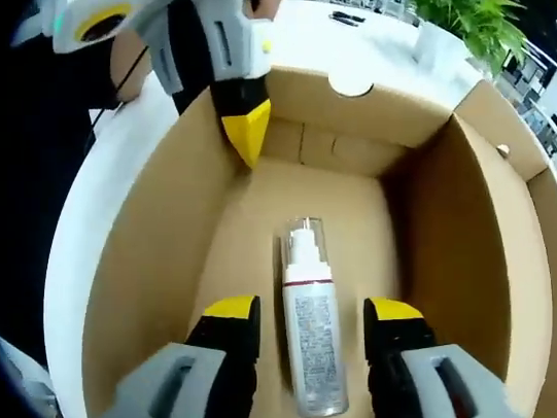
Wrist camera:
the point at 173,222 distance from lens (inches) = 4.0
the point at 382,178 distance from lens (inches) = 7.0
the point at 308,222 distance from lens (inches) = 5.2
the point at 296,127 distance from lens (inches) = 6.0
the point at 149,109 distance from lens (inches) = 9.5
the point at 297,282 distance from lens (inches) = 4.4
